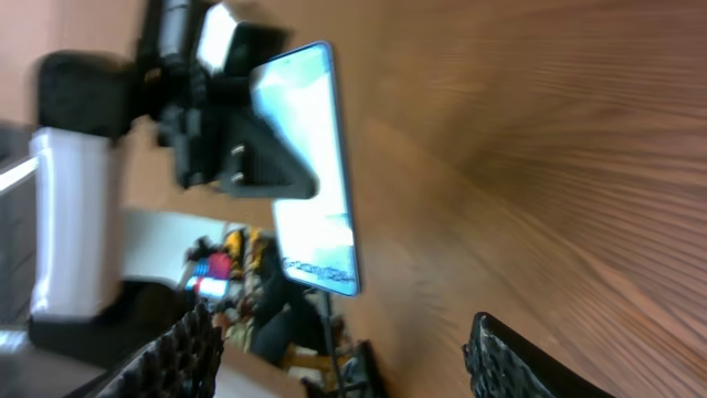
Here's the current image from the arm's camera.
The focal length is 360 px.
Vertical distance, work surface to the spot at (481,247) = 0mm
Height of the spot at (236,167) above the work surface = 290mm
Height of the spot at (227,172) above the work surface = 294mm
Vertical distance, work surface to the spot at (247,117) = 289mm
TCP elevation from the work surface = 257mm
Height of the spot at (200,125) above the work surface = 316mm
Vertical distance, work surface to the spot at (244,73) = 296mm
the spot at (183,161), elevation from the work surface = 324mm
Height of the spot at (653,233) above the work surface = 0mm
